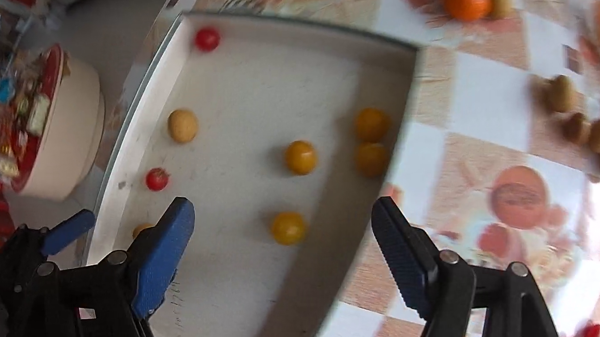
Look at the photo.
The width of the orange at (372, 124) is 2.2 cm.
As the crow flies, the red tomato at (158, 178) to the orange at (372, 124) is 16.3 cm.
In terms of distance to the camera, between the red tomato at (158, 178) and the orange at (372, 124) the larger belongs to the red tomato.
